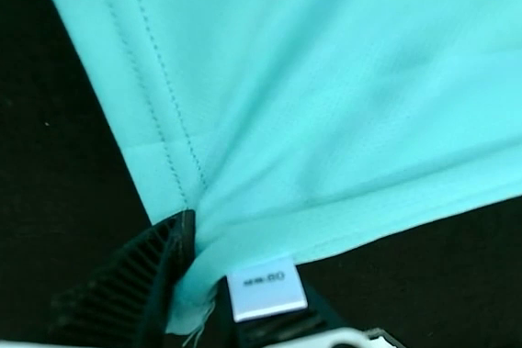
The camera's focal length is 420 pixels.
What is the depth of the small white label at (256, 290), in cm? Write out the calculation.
Actual size ≈ 1.6 cm
Endpoints: (230, 296), (300, 282)
Size in the image = √((300 − 230)² + (296 − 282)²) = 71 px
Depth = focal length × actual size / size in the image = 420 × 1.6 / 71 = 9.5 cm
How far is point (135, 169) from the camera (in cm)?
13.3
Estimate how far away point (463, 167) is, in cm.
14.6
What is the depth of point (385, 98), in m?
0.132
